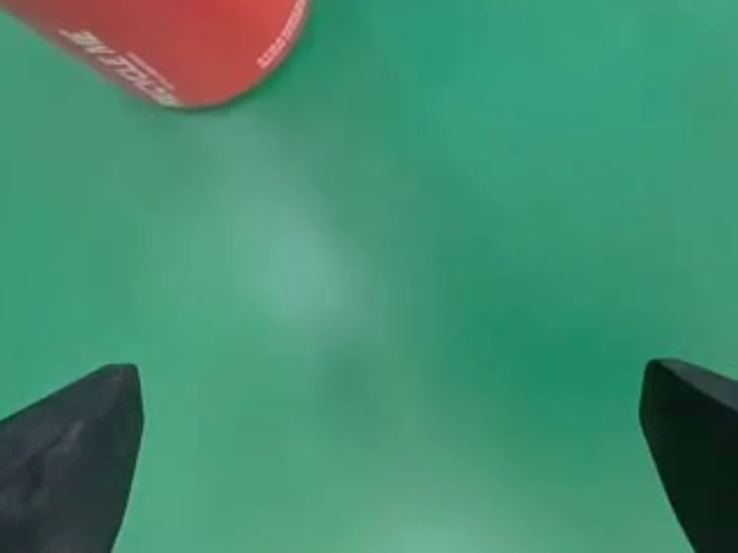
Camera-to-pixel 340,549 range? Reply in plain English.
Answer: I'd say 19.8 centimeters.
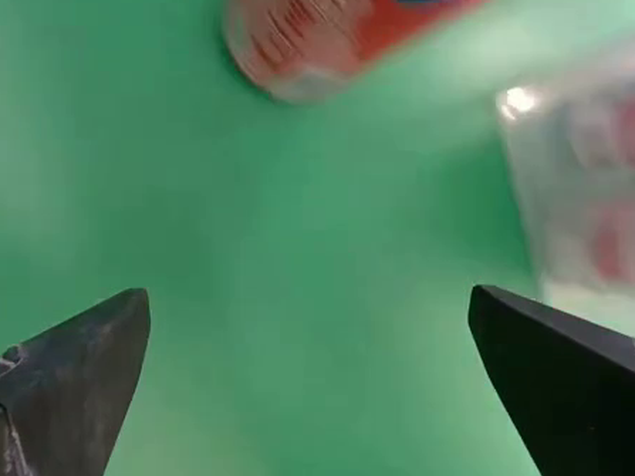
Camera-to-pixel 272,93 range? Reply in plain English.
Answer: I'd say 21.0 centimeters.
